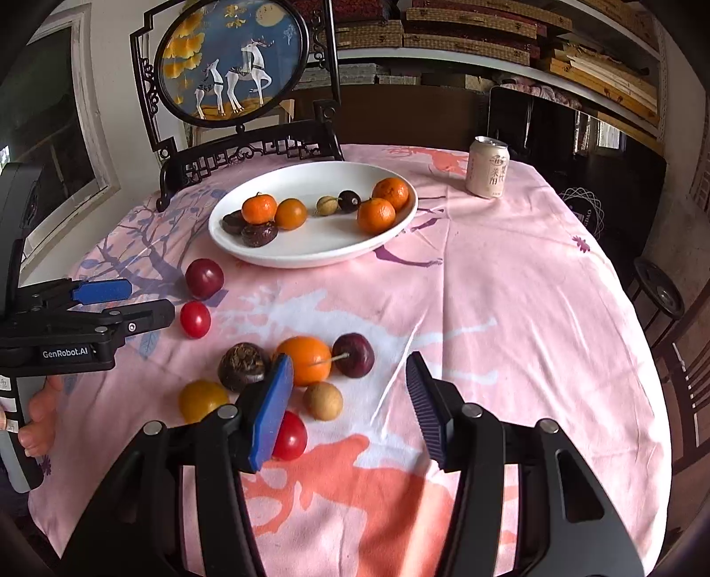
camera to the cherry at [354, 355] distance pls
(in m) 0.171
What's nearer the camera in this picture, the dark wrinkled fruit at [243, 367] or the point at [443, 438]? point at [443, 438]
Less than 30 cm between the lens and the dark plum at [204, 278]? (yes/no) yes
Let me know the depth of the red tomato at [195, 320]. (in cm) 20.3
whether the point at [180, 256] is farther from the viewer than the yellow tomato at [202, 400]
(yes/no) yes
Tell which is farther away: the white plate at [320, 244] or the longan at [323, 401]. white plate
